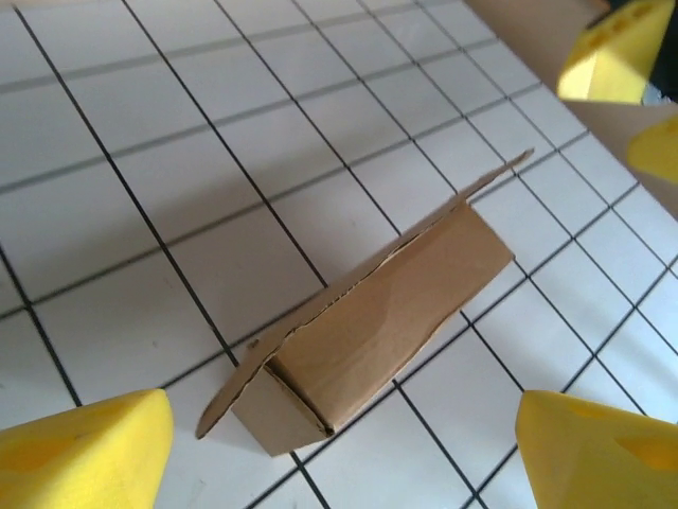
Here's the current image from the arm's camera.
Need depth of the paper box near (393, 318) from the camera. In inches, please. 7.7 in
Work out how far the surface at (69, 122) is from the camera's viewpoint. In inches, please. 14.4 in
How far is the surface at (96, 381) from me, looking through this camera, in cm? 28.5 cm
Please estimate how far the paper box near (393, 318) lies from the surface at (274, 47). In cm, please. 41.4 cm
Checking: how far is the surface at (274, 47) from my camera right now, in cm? 49.0 cm
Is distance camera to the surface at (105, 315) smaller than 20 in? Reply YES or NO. YES
